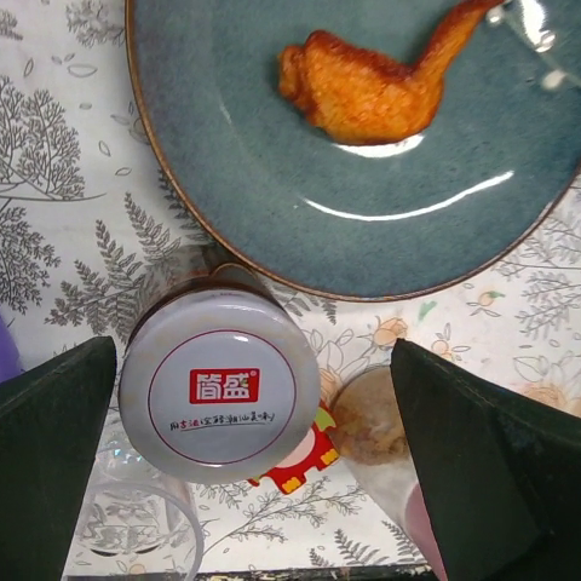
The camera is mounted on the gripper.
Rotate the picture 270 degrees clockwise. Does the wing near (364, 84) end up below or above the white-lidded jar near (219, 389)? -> above
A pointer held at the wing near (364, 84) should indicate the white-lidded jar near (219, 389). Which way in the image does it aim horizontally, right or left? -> left
